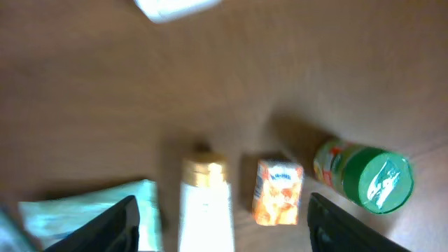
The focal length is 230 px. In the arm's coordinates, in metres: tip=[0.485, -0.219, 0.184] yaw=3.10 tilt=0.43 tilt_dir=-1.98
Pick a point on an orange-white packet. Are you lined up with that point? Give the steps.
Orange-white packet: at (276, 201)
Spot straight below the gripper: (198, 145)
Offset right in the image ~ 0.091 m
Offset up in the image ~ -0.066 m
Image right, in the arm's axes = (cos(yaw), sin(yaw)) = (cos(3.10), sin(3.10)) = (-0.999, 0.042)
Image up, in the arm's axes = (-sin(yaw), cos(yaw)) = (-0.042, -0.999)
Move = offset right * image right + offset up * image up = 0.091 * (-0.999, 0.042) + (-0.066) * (-0.042, -0.999) = (-0.088, 0.070) m
Target = tip + move = (0.485, -0.219) + (-0.088, 0.070) = (0.397, -0.149) m
Length of the move = sqrt((-0.088)**2 + 0.070**2) = 0.112 m
Lined up (within 0.02 m)? 0.112 >= 0.02, so no
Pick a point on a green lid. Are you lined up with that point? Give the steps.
Green lid: at (379, 180)
Spot straight below the gripper: (198, 145)
Offset right in the image ~ 0.175 m
Offset up in the image ~ -0.027 m
Image right, in the arm's axes = (cos(yaw), sin(yaw)) = (cos(3.10), sin(3.10)) = (-0.999, 0.042)
Image up, in the arm's axes = (-sin(yaw), cos(yaw)) = (-0.042, -0.999)
Move = offset right * image right + offset up * image up = 0.175 * (-0.999, 0.042) + (-0.027) * (-0.042, -0.999) = (-0.174, 0.034) m
Target = tip + move = (0.485, -0.219) + (-0.174, 0.034) = (0.311, -0.185) m
Length of the move = sqrt((-0.174)**2 + 0.034**2) = 0.177 m
Lined up (within 0.02 m)? 0.177 >= 0.02, so no
